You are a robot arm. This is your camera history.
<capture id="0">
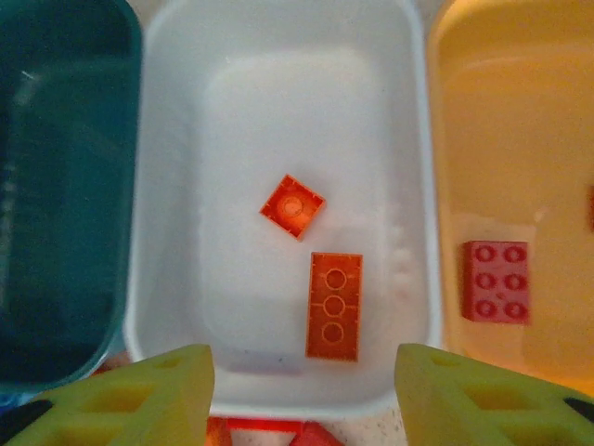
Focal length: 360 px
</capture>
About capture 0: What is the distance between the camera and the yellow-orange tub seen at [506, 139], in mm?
238 millimetres
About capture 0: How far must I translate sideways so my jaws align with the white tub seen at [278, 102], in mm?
left 17 millimetres
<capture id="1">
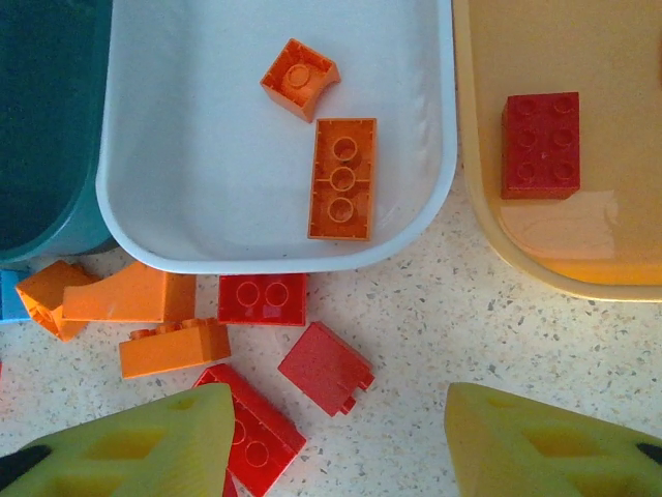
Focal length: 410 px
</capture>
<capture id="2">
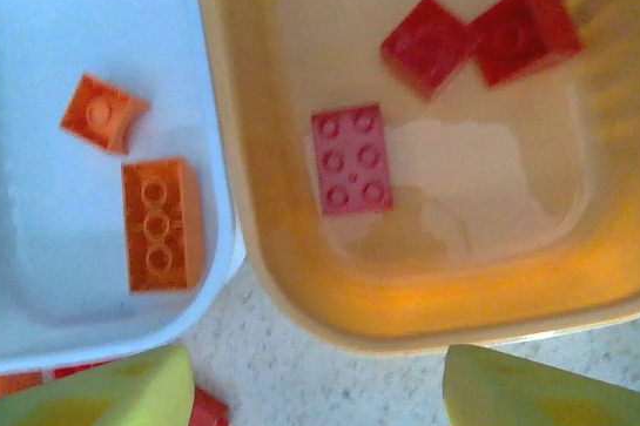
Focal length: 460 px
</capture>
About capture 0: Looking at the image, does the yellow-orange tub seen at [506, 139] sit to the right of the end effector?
yes
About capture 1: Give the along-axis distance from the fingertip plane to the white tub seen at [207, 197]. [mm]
165 millimetres
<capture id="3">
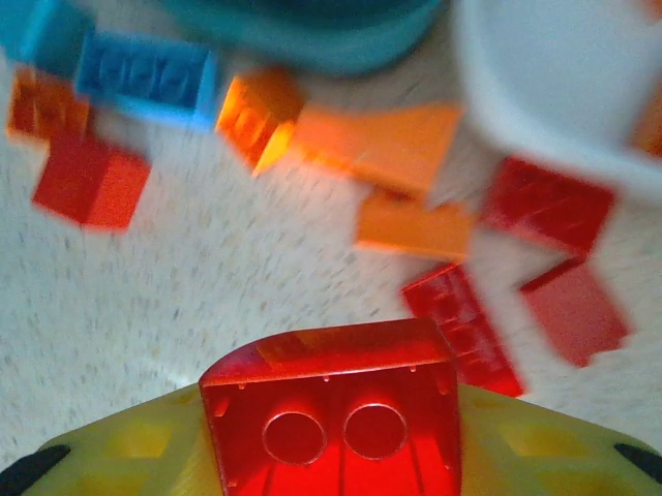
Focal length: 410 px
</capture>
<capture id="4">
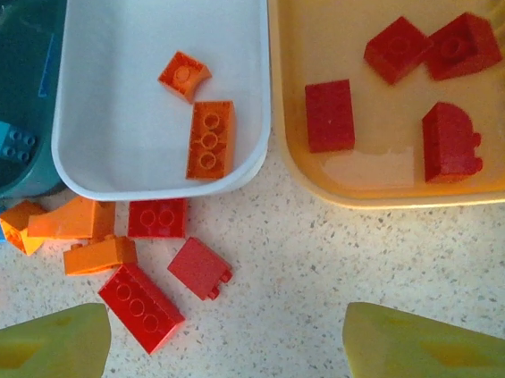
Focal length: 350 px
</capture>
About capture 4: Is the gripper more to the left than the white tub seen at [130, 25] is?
no
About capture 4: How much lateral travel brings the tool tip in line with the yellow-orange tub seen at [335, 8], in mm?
right 91 millimetres
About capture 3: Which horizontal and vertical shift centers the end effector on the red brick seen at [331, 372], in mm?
left 1 millimetre, up 22 millimetres
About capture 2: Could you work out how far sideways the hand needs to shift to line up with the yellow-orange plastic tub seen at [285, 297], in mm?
left 11 millimetres
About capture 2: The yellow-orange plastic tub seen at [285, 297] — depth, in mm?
165 millimetres
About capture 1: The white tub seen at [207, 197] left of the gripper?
yes
